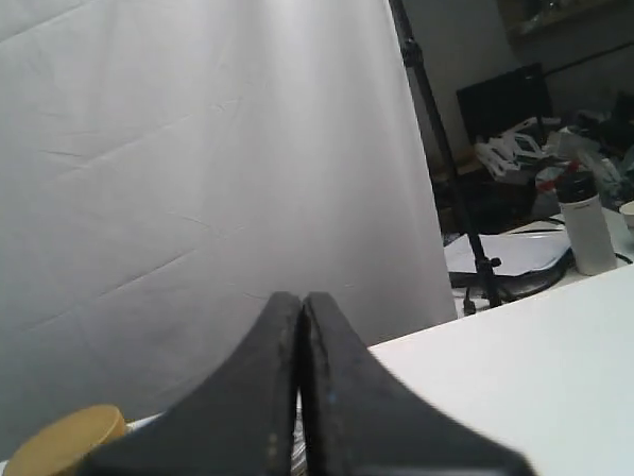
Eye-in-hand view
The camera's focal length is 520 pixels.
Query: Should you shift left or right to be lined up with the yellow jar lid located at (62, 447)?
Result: Left!
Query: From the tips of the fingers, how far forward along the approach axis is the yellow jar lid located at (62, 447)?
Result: 23.1 cm along the approach axis.
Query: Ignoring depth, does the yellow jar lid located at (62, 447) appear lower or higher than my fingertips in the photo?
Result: The yellow jar lid located at (62, 447) is lower in the photo.
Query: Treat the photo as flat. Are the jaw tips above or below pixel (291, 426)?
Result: In the photo, the jaw tips are above pixel (291, 426).
